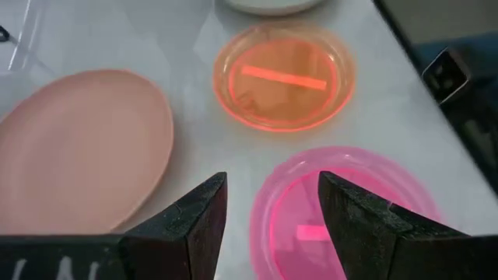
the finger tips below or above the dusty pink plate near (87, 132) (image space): Below.
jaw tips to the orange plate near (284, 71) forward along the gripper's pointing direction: 22 cm.
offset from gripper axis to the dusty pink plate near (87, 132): 20 cm left, then 3 cm down.
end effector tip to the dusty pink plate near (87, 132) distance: 26 cm.
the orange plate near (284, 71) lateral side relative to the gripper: Right.
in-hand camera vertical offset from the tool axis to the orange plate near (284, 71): 3 cm up.
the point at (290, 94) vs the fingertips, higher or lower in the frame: Higher.
